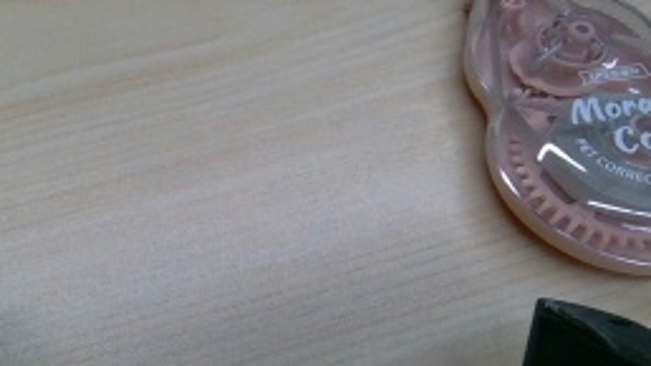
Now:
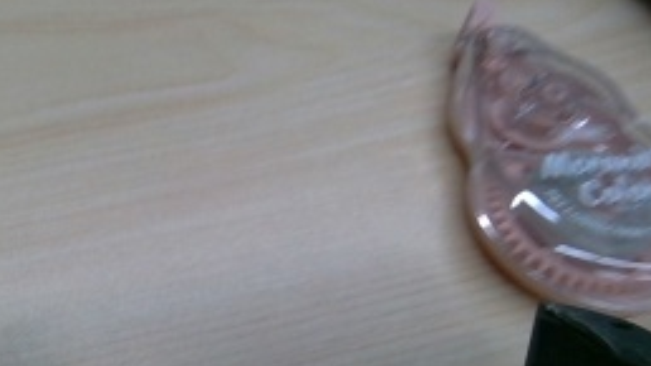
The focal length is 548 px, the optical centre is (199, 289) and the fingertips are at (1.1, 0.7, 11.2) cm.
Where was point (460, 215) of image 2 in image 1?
[479, 173]
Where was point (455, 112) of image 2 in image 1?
[470, 60]
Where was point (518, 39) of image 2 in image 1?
out of view
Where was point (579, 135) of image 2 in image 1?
[610, 76]
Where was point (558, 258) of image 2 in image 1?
[589, 215]
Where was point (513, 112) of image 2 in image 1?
[535, 56]
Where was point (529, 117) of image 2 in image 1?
[553, 59]
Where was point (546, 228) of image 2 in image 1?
[575, 182]
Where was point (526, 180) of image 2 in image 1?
[551, 130]
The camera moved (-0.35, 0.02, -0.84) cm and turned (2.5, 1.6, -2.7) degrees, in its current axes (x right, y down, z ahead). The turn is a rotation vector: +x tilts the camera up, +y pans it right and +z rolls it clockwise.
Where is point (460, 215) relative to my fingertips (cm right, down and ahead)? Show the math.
In image 1: (479, 173)
Lens distortion: small
Without the rotation = (479, 173) rotated by (-2.5, -1.6, 2.7) degrees = (462, 212)
Shift in y = 212 - 215 = -3 px, too small to triangulate
Depth: about 13.3 cm
Right of the camera = (x - centre x) * depth / focal length = (460 - 199) * 13.3 / 548 = 6.3 cm
Down from the camera = (y - centre y) * depth / focal length = (215 - 289) * 13.3 / 548 = -1.8 cm
From the fingertips = (right, down, depth) - fingertips = (6.3, -1.8, 13.3) - (1.1, 0.7, 11.2) = (5.2, -2.5, 2.1) cm
Would the fingertips close on that exact spot? no
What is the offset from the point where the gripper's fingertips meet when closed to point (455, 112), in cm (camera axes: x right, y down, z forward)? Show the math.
In image 1: (470, 60)
Lens distortion: small
Without the rotation = (470, 60) rotated by (-2.5, -1.6, 2.7) degrees = (457, 103)
Shift in y = 103 - 112 = -9 px, too small to triangulate
Depth: about 14.1 cm
Right of the camera = (x - centre x) * depth / focal length = (455 - 199) * 14.1 / 548 = 6.6 cm
Down from the camera = (y - centre y) * depth / focal length = (112 - 289) * 14.1 / 548 = -4.6 cm
From the fingertips = (right, down, depth) - fingertips = (6.6, -4.6, 14.1) - (1.1, 0.7, 11.2) = (5.5, -5.3, 2.9) cm
Would the fingertips close on that exact spot? no
